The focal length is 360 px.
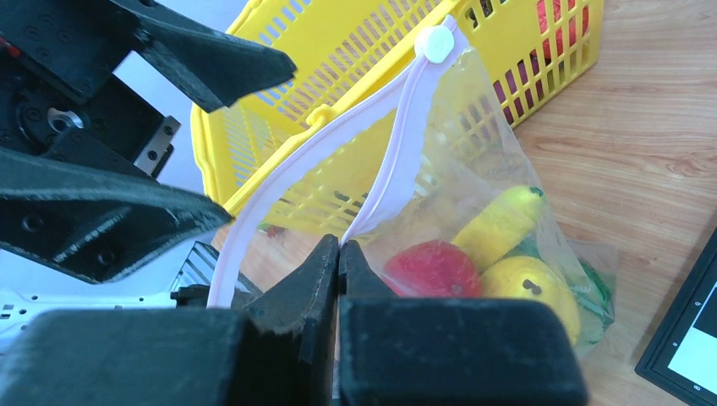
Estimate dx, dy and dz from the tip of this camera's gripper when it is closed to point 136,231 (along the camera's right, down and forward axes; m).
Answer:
(-0.088, -0.005, 0.005)

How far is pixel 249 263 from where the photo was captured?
68.0 cm

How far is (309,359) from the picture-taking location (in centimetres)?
6.1

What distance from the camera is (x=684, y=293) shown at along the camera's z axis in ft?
0.95

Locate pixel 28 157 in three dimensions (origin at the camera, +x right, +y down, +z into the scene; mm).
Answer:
(-117, -16, 128)

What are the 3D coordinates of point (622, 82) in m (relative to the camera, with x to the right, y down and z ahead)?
(0.303, -0.134, 0.405)

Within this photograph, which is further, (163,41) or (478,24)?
(478,24)

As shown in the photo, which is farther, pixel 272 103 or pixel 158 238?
pixel 272 103

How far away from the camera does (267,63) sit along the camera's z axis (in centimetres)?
18.7

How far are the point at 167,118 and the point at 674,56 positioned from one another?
49.5cm

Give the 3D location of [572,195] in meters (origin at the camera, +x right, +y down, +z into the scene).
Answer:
(0.237, -0.006, 0.391)

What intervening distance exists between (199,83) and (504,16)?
263mm

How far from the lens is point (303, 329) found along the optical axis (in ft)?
0.20

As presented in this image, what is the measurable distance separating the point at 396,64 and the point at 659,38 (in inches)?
13.11

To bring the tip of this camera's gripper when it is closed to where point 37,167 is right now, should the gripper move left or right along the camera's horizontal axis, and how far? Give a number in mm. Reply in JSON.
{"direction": "left", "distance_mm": 106}

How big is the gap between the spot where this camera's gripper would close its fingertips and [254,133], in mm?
421

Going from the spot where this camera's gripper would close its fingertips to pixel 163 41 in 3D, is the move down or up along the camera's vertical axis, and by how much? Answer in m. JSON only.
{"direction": "up", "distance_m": 0.100}

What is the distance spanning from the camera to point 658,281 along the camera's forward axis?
0.32 meters

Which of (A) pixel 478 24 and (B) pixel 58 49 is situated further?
(A) pixel 478 24

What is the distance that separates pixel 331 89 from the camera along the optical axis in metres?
0.62

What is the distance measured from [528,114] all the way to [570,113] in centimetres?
4.5

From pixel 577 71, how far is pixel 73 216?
0.49 meters

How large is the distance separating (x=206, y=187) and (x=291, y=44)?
0.29m

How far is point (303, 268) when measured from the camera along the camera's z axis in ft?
0.35

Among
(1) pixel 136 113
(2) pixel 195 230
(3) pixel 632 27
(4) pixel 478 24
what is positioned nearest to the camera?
(2) pixel 195 230

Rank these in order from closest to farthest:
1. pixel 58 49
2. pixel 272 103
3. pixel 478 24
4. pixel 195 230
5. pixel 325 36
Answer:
pixel 195 230 → pixel 58 49 → pixel 478 24 → pixel 325 36 → pixel 272 103

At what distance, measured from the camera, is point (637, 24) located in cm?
42.1
